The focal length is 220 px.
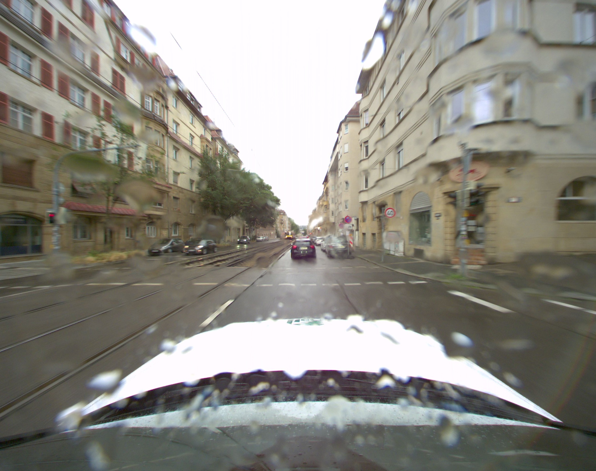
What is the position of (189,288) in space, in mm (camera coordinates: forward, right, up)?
(6532, -3307, -1570)

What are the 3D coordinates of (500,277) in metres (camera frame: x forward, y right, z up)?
(6.78, 6.03, -1.30)

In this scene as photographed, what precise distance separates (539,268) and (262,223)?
1964 inches

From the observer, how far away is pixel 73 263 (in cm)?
1216

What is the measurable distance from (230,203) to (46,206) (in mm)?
17283

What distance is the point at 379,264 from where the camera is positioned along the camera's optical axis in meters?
11.3

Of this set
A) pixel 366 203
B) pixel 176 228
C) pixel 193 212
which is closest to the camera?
pixel 366 203

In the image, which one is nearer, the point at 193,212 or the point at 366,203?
the point at 366,203

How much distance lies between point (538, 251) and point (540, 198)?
207cm

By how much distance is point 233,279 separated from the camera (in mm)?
7994

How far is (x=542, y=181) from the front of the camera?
8.87 m

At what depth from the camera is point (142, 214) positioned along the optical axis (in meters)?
21.9

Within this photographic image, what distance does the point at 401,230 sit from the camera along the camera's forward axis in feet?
48.4

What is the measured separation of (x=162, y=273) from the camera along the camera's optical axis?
919cm

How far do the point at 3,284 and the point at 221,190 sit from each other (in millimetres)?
23533

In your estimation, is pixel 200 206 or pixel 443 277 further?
pixel 200 206

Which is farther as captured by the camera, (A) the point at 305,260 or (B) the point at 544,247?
(A) the point at 305,260

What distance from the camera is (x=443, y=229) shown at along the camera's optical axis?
10304 mm

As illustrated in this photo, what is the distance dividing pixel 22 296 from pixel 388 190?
60.7 feet

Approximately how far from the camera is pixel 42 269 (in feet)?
35.2

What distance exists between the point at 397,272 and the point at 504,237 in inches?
175

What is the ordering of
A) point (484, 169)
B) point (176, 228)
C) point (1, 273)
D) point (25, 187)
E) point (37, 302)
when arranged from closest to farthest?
point (37, 302)
point (484, 169)
point (1, 273)
point (25, 187)
point (176, 228)

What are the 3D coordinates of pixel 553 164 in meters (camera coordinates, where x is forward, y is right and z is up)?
(8.90, 10.04, 2.76)
